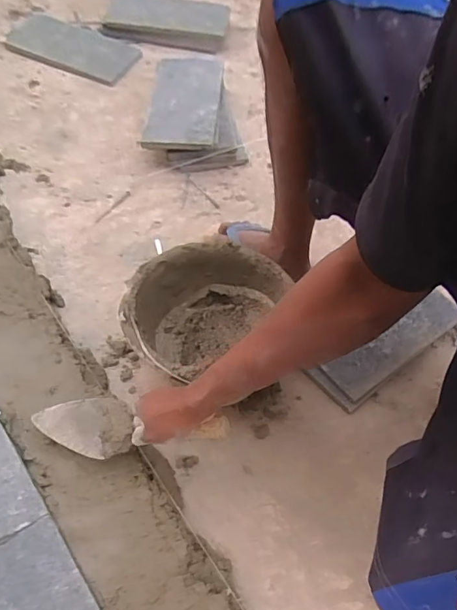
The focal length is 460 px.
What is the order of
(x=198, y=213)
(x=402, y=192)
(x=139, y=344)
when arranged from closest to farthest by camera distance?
(x=402, y=192) → (x=139, y=344) → (x=198, y=213)

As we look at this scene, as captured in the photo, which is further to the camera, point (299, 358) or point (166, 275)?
point (166, 275)

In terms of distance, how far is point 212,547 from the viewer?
62.7cm

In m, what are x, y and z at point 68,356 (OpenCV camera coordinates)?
(-0.258, 0.101, 0.790)

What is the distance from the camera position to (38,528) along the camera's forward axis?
0.582 meters

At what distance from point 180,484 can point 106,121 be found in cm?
92.4

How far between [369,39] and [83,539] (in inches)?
25.59

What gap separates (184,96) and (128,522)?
37.41 inches

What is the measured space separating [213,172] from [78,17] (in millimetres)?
699

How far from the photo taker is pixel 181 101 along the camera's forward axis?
120.2cm

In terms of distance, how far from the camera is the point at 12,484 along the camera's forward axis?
627 millimetres

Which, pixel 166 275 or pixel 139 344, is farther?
pixel 166 275

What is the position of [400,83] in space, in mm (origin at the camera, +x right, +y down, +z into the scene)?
(170, -197, 508)

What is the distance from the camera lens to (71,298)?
0.930m

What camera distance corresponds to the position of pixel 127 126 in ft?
4.161

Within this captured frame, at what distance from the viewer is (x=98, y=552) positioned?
22.59 inches

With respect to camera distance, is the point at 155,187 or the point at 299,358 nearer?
the point at 299,358

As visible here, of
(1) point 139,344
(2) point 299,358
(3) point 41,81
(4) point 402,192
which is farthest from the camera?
(3) point 41,81

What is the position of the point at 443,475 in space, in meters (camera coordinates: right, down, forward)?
(0.198, 0.156, 0.379)

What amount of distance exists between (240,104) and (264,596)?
45.32 inches

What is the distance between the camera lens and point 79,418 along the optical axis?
0.665 metres

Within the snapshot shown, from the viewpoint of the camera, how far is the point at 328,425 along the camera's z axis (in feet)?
2.446

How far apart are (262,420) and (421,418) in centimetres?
28.2
